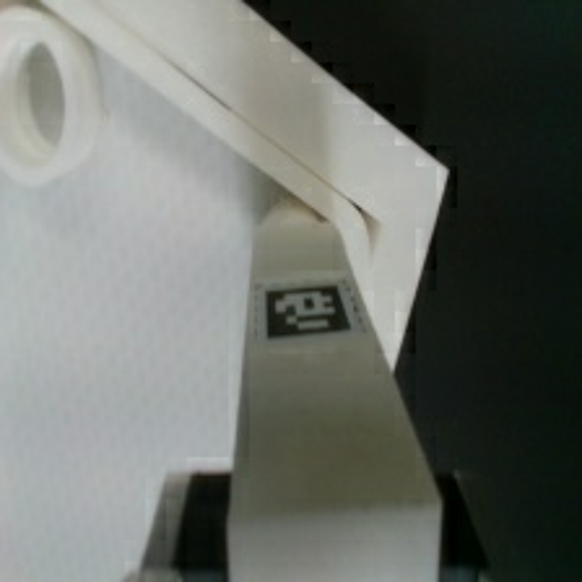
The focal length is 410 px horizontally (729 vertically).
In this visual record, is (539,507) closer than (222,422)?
No

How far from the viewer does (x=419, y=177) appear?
15.7 centimetres

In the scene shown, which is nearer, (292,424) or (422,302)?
(292,424)

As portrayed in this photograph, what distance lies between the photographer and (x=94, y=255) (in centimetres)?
17.8

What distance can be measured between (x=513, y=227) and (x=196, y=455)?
16.0cm

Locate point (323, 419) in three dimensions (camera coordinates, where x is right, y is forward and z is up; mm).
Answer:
(5, 73, -13)

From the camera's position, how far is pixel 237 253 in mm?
182

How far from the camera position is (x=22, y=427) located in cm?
18.7

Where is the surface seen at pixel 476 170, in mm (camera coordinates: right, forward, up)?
(82, 185, 29)

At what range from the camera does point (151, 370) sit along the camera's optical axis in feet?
0.615

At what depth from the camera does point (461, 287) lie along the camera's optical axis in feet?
0.634

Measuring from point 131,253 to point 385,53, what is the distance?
0.120m

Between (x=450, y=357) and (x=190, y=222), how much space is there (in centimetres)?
12.7

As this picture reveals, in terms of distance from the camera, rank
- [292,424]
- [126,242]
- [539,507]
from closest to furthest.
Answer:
[292,424], [126,242], [539,507]

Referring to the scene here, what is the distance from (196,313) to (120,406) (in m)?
0.043

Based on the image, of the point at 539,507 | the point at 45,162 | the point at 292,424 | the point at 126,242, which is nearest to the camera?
the point at 292,424

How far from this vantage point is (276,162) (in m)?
0.153

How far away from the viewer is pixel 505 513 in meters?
0.214

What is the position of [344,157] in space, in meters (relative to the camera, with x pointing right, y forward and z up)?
(0.018, 0.154, 0.027)

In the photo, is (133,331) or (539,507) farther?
(539,507)

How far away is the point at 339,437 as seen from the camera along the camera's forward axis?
70mm

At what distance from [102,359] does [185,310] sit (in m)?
0.039

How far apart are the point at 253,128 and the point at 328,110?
28 mm
